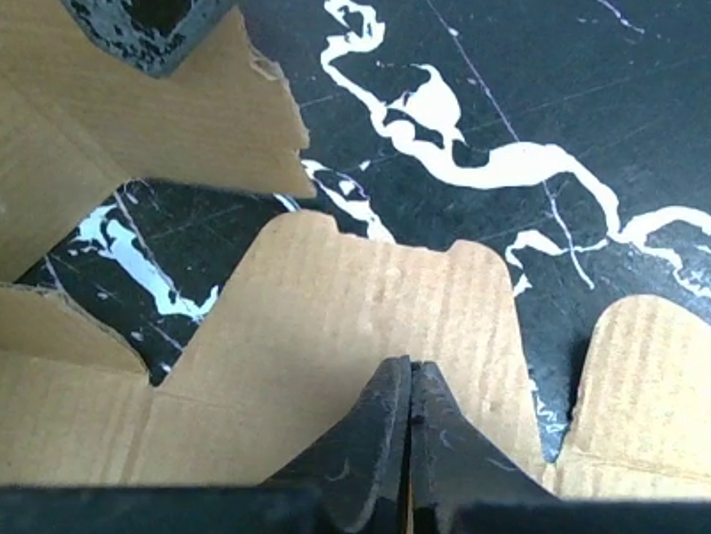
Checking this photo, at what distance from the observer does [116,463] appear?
0.154 metres

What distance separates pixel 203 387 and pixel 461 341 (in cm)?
5.9

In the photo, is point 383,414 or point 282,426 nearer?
point 383,414

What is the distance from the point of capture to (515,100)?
0.173m

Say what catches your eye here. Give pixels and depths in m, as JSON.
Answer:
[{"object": "box", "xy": [380, 302], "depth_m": 0.160}]

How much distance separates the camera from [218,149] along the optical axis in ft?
0.498

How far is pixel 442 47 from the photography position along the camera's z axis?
0.180 m

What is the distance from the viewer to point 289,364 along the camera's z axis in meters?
0.157

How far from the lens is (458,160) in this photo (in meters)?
0.170

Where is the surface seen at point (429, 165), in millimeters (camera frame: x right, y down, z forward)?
(19, -25, 170)

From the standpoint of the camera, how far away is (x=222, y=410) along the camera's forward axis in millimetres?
155

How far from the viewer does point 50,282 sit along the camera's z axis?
0.172 m

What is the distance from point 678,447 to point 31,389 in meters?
0.144

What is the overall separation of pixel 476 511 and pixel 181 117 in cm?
12.3

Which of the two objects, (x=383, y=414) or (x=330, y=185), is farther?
(x=330, y=185)

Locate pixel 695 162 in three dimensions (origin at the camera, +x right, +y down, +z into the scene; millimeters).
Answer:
(83, -26, 163)

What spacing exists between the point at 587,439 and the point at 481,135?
0.077m
